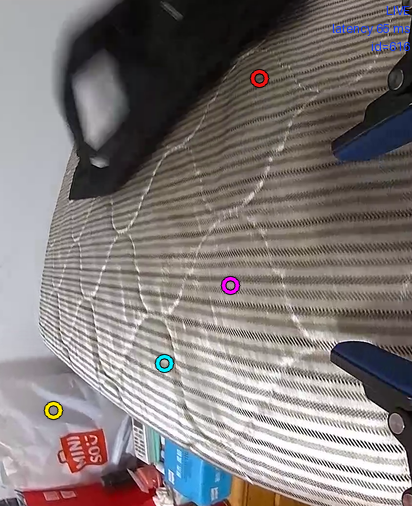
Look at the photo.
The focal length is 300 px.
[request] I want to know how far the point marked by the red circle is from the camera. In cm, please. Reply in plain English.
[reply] Measured from the camera, the point marked by the red circle is 20.0 centimeters away.
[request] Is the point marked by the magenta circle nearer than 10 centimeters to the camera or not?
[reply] no
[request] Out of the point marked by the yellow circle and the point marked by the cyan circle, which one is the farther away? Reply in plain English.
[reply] Between the point marked by the cyan circle and the point marked by the yellow circle, the one that lies farther from the camera is the point marked by the yellow circle.
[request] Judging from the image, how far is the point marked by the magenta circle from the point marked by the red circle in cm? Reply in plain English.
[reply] Measured in 3D, the distance from the point marked by the magenta circle to the point marked by the red circle is 15.8 centimeters.
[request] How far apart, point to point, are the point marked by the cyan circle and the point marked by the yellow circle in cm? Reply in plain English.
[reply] The real-world distance between the point marked by the cyan circle and the point marked by the yellow circle is approximately 36.9 centimeters.
